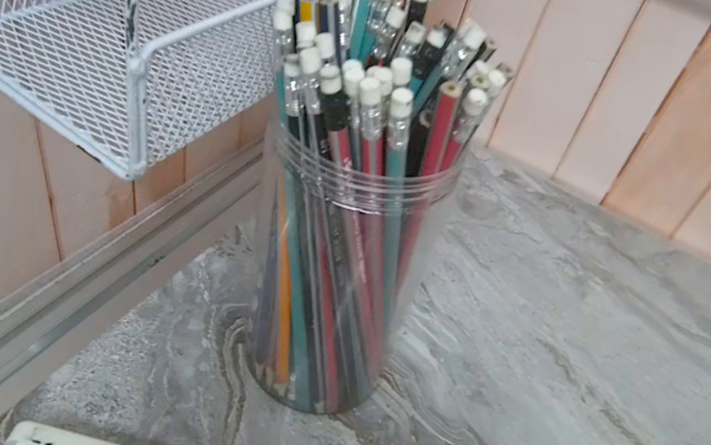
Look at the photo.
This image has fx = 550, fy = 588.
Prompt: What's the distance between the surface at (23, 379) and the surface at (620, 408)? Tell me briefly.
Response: Around 13.4 inches.

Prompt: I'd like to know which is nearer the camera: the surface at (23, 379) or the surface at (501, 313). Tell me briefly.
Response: The surface at (23, 379).

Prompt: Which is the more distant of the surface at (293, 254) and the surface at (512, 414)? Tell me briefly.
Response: The surface at (512, 414) is the farther one.

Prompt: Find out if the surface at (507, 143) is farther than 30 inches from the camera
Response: No

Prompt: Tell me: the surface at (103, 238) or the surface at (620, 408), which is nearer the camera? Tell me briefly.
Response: The surface at (620, 408), it seems.

